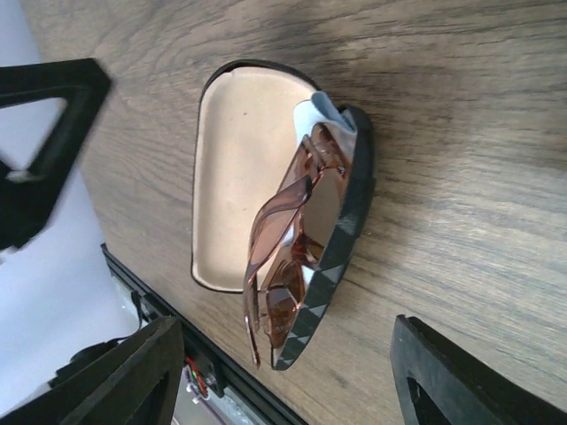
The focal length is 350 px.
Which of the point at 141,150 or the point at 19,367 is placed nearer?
the point at 141,150

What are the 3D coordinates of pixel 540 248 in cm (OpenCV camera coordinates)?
(9.2, 1.3, 12.1)

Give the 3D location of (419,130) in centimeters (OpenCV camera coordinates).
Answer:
(5.5, -3.3, 13.7)

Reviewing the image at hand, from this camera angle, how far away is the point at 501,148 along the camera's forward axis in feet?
0.388

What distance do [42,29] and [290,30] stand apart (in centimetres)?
44.2

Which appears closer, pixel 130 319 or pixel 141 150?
pixel 141 150

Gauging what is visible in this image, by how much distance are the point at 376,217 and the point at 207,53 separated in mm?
146

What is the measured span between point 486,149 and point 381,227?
0.198 feet

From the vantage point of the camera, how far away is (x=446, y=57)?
0.395 feet

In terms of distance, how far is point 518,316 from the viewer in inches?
5.33

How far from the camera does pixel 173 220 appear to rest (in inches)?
14.00

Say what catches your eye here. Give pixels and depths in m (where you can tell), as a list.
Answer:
- light blue cloth (318, 118): 0.142 m
- open case (350, 230): 0.119 m
- sunglasses (297, 240)

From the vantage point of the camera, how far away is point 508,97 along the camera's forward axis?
0.112 meters

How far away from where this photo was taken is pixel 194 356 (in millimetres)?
442

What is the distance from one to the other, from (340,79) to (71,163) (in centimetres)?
12.5

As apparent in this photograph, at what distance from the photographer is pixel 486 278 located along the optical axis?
13.9 centimetres

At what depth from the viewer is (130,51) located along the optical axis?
0.289 meters

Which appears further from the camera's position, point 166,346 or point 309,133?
point 309,133
